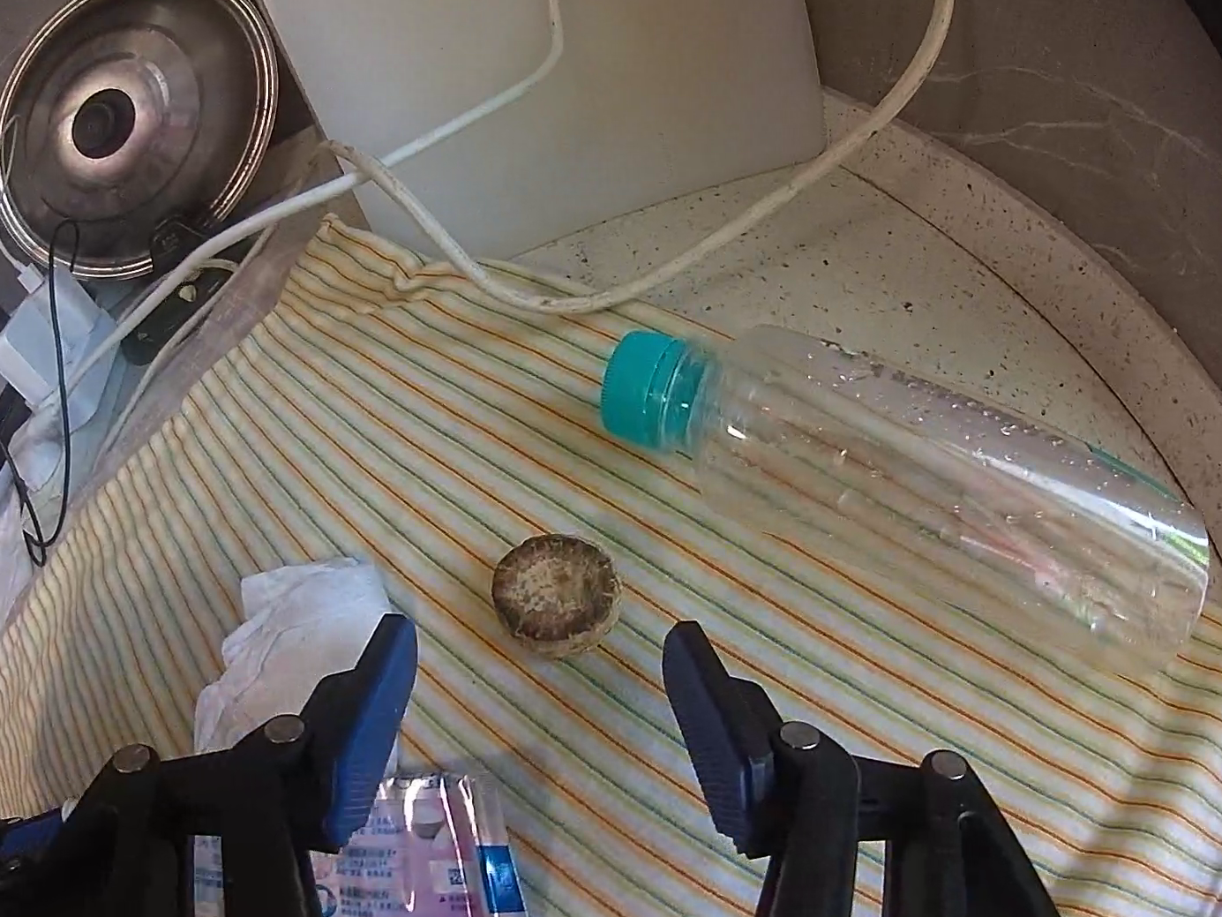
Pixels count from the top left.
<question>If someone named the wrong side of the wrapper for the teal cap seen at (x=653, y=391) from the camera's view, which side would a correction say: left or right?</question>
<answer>Right.</answer>
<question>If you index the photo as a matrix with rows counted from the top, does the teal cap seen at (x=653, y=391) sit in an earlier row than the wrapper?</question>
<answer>Yes.</answer>
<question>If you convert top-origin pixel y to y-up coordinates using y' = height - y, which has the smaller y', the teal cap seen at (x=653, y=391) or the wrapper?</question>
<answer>The wrapper.</answer>
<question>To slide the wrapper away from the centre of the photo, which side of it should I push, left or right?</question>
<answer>Right.</answer>
